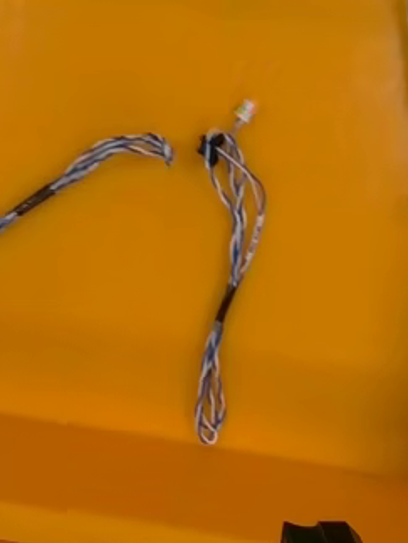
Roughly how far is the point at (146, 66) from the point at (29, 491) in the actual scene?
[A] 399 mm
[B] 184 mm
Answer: [B] 184 mm
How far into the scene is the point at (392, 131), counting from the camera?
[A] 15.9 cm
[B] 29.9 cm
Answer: [B] 29.9 cm
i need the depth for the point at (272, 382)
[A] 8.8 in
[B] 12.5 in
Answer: [B] 12.5 in
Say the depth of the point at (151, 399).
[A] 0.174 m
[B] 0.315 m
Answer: [B] 0.315 m
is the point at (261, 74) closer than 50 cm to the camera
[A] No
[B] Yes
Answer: [B] Yes
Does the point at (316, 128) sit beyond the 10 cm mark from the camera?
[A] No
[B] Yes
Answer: [B] Yes
